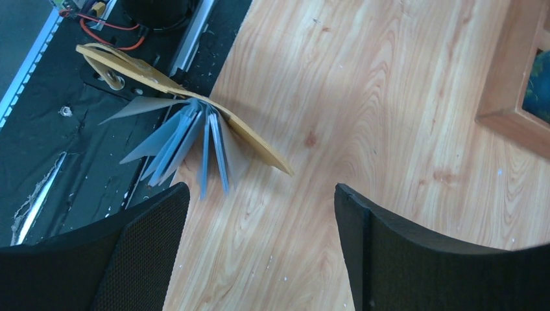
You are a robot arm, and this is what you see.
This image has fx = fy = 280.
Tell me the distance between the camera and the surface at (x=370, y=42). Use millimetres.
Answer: 327 mm
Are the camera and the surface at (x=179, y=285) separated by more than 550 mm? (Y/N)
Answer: N
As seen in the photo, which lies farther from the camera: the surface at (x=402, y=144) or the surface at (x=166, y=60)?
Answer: the surface at (x=402, y=144)
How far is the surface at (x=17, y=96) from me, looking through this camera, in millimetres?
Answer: 247 mm
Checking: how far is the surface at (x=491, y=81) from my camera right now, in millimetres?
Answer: 343 mm
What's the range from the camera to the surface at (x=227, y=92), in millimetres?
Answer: 287 mm
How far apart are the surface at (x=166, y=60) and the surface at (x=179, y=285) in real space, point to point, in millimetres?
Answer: 216 mm
